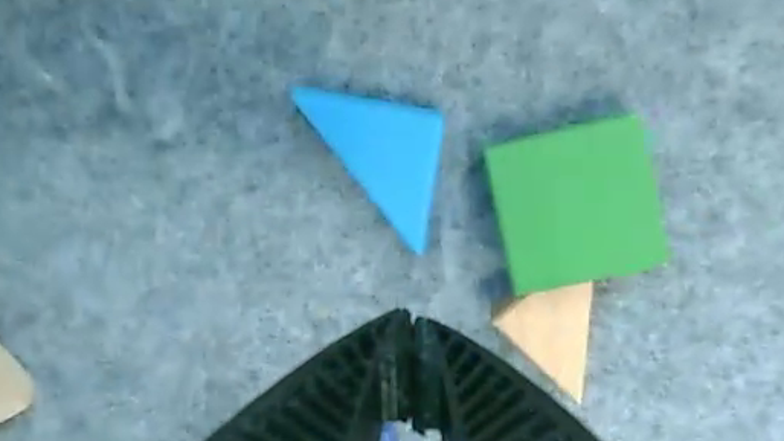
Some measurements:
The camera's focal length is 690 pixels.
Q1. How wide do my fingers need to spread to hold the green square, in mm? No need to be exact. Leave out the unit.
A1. 36

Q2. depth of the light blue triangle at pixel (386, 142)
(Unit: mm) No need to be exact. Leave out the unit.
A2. 155

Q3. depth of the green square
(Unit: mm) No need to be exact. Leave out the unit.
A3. 154

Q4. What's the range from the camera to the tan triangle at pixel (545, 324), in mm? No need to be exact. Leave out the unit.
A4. 169

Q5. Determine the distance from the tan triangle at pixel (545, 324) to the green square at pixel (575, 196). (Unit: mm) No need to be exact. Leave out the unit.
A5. 35

